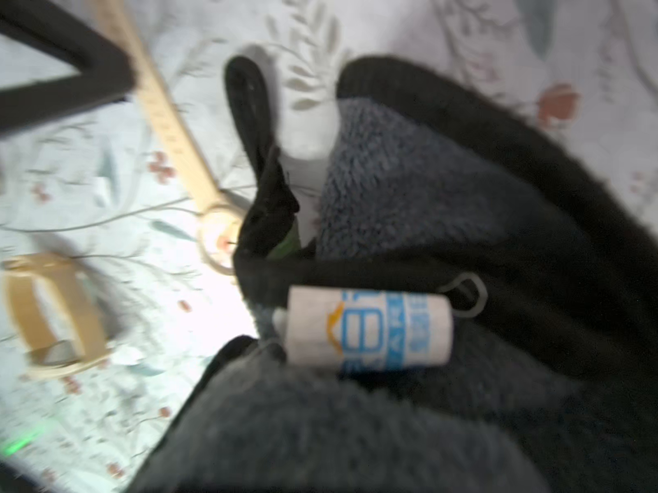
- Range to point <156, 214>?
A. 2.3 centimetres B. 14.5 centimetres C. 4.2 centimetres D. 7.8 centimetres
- B
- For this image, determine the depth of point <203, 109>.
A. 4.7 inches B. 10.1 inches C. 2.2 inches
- A
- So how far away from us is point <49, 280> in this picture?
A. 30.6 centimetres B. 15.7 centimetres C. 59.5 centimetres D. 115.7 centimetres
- B
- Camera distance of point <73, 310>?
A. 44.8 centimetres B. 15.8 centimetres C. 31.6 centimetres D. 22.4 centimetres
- B
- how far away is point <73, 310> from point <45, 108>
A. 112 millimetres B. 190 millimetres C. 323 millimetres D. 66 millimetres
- A
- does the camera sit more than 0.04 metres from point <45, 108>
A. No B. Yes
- B
